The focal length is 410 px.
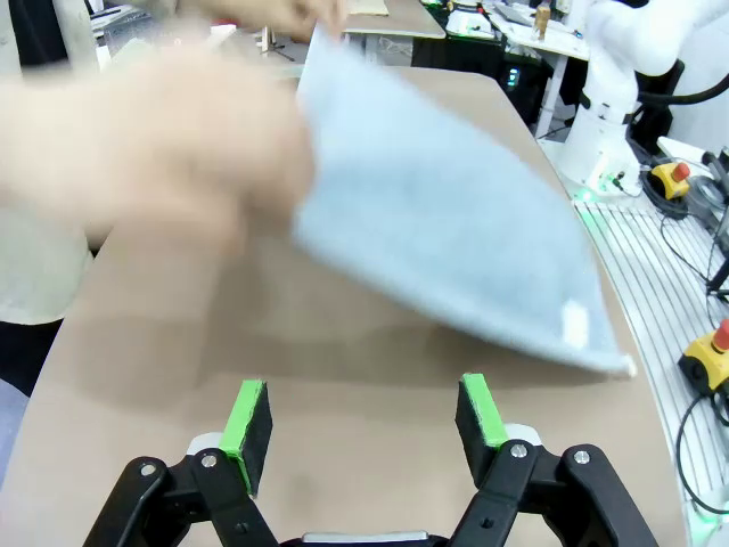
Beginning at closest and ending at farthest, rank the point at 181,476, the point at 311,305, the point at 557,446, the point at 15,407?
1. the point at 181,476
2. the point at 557,446
3. the point at 311,305
4. the point at 15,407

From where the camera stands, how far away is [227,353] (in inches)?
13.55

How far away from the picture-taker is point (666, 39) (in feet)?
1.513

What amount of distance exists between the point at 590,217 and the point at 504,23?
1.473 meters

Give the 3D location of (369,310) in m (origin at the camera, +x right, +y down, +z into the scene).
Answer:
(0.006, 0.027, 0.382)

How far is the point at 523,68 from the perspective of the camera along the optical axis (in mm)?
2161

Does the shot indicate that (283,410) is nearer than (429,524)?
No

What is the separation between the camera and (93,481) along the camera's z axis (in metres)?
0.254

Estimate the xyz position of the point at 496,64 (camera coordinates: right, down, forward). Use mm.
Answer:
(634, -1032, 1716)

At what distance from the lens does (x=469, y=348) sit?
0.357 meters

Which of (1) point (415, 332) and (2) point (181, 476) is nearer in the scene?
(2) point (181, 476)

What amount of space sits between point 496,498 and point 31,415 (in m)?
0.401

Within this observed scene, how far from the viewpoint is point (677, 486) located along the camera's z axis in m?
0.255

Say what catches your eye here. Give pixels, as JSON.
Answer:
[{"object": "grey-blue towel", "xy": [445, 228]}]

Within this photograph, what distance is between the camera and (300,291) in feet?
1.296

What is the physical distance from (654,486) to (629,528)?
0.296 meters

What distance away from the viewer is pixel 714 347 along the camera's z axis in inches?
17.48

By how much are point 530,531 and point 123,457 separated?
31.8 cm
